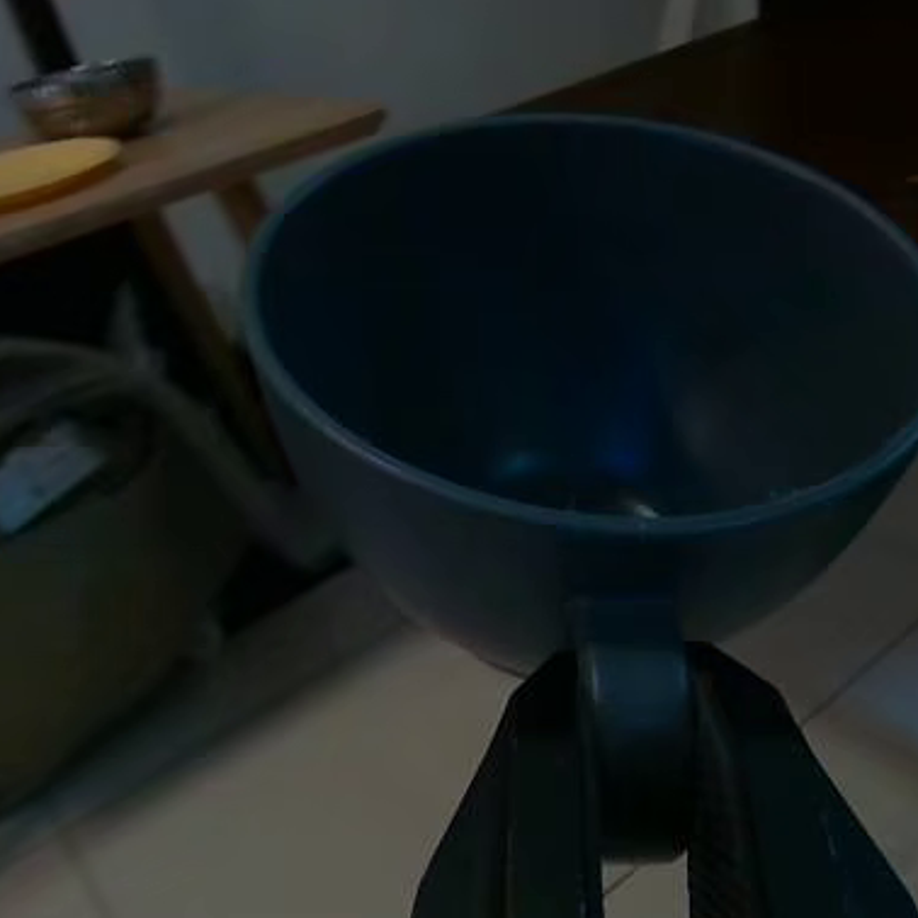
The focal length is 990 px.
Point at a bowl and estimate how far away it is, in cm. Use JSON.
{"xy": [98, 95], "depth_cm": 100.4}
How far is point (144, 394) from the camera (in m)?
1.173
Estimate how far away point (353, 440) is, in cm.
10.1
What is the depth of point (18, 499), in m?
0.983
